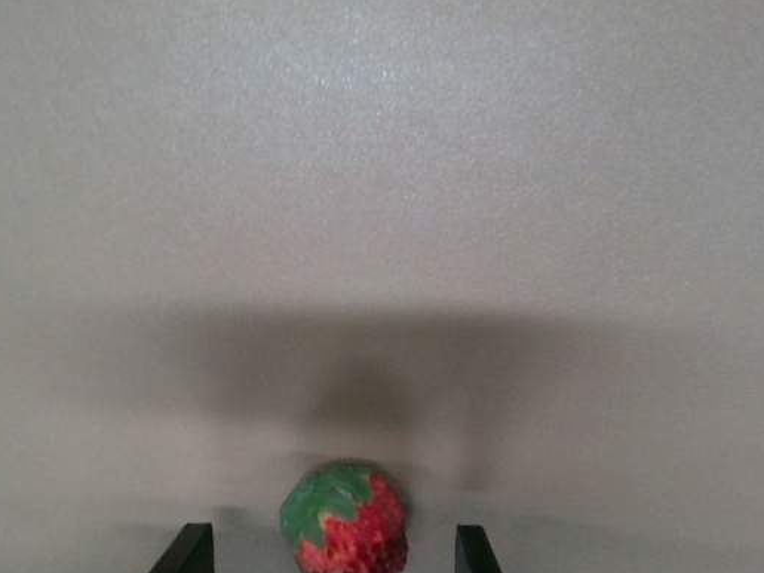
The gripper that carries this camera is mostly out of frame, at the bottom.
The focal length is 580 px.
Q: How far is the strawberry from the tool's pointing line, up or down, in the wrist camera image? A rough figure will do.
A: Up by 2 cm
